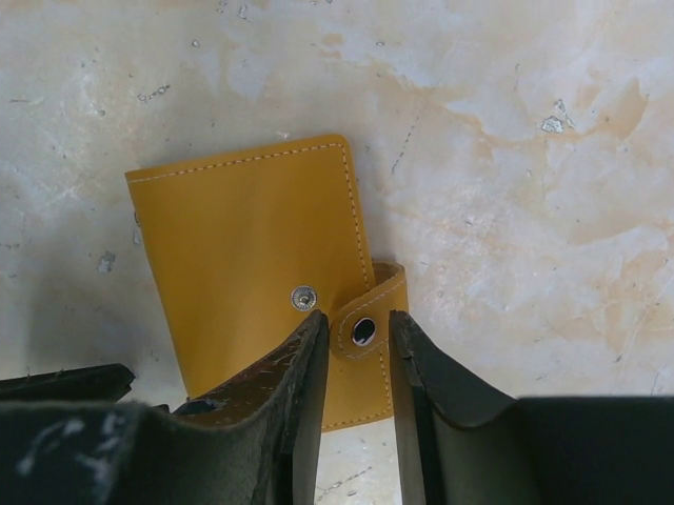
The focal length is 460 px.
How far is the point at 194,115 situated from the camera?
16.2cm

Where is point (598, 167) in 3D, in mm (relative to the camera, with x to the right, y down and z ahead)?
(98, -32, 162)

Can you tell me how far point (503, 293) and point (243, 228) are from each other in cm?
10.2

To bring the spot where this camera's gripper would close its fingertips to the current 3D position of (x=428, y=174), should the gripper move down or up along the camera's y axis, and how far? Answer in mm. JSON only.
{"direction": "up", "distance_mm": 50}

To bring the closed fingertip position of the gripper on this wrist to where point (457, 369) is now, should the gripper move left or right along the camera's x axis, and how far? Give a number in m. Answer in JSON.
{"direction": "right", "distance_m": 0.017}

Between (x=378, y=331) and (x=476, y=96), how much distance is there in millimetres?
92

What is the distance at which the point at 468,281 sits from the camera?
0.17 meters

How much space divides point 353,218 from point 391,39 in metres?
0.06

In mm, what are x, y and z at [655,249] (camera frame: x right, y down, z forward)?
(125, -1, 169)

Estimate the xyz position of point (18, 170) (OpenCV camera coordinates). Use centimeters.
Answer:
(-11.2, -2.9, 16.8)

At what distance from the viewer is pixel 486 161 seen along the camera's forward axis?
0.16 metres

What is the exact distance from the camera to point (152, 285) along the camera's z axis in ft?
0.58

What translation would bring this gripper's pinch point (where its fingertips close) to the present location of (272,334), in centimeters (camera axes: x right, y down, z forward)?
(-3.2, 1.0, 2.8)

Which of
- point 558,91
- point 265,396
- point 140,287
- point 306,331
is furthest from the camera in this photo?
point 140,287

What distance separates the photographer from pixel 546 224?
0.550ft

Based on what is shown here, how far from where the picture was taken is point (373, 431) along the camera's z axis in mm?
191

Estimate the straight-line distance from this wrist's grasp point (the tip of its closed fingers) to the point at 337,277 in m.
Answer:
0.03

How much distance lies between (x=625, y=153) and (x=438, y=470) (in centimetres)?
15.3

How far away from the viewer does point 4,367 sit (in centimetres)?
18.7

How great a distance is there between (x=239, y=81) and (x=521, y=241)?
0.12 meters

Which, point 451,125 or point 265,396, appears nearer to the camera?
point 265,396

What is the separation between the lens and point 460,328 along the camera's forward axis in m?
0.18

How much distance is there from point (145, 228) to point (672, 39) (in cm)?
19.8

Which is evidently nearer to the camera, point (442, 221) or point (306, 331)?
point (306, 331)

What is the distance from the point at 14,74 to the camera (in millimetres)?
160

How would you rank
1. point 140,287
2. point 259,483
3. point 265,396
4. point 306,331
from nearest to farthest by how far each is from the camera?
1. point 259,483
2. point 265,396
3. point 306,331
4. point 140,287

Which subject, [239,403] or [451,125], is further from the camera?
[451,125]
